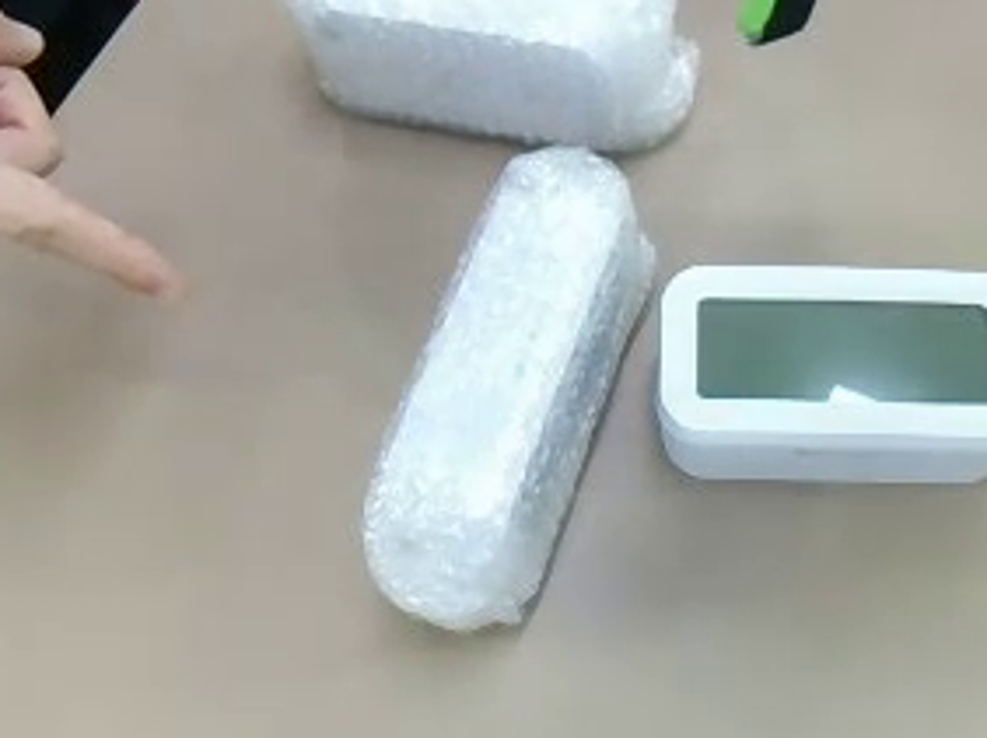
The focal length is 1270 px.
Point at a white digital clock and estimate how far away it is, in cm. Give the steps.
Position in the image: (848, 375)
Opposite edges: (843, 267), (843, 480)
Size in the image = 480 - 267 = 213 px
Actual size ≈ 8.0 cm
Distance = focal length * actual size / size in the image = 1270 * 8.0 / 213 = 47.7 cm
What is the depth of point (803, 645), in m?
0.46
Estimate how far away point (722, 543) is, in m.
0.48
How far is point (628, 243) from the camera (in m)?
0.45
